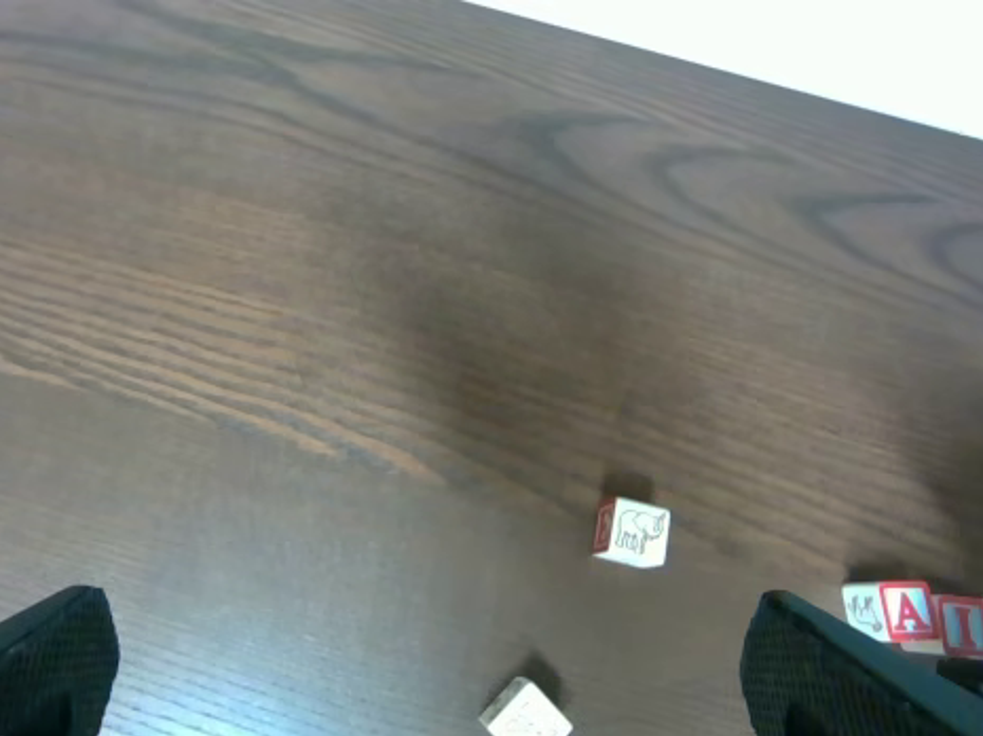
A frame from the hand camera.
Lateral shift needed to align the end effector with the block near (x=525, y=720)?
5.0 cm right.
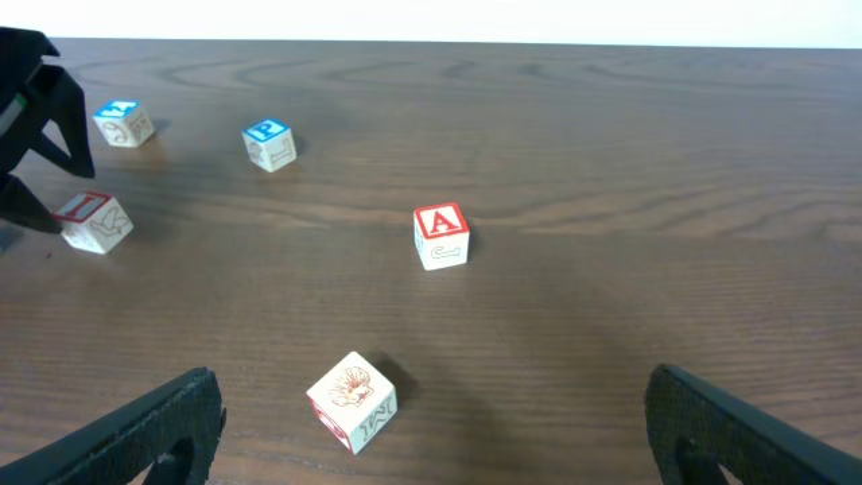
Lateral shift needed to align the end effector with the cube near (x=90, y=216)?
22.7 cm left.
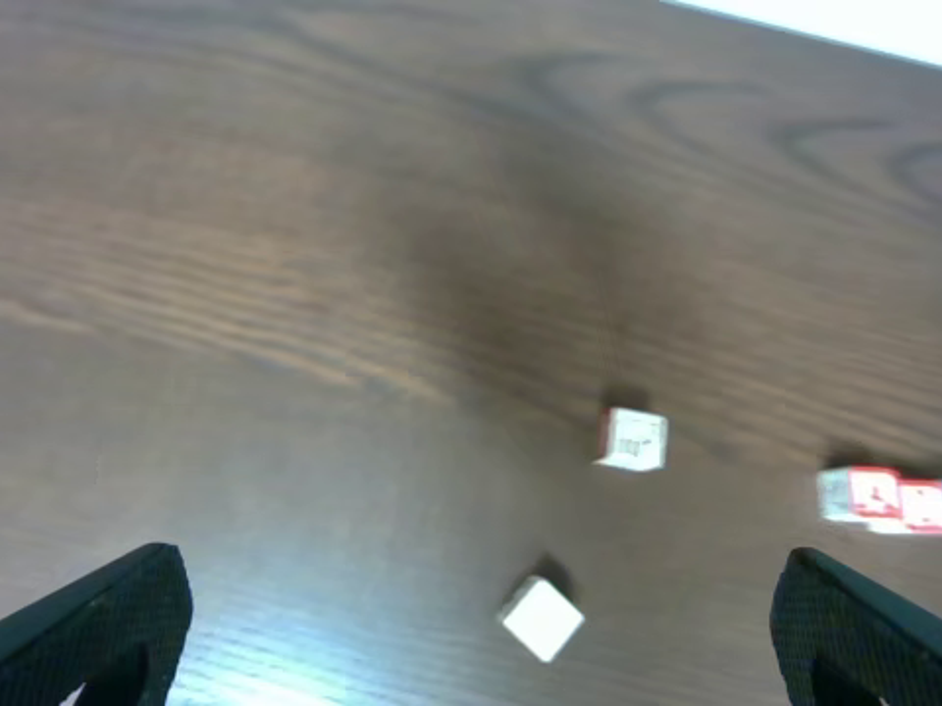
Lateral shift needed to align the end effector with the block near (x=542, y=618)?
3.6 cm right.
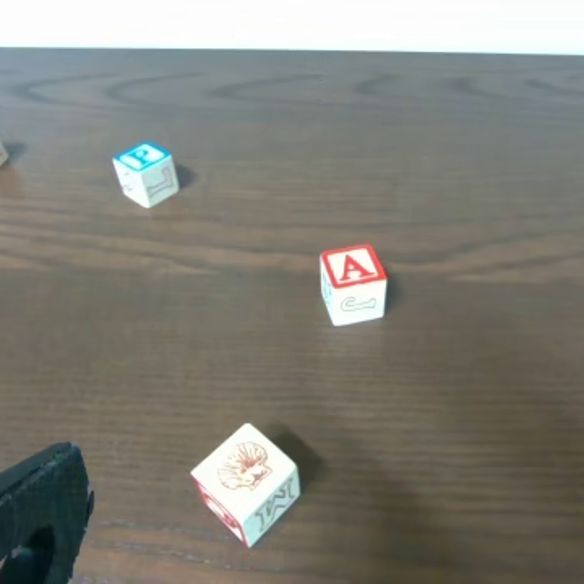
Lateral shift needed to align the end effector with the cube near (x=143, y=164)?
13.2 cm left.
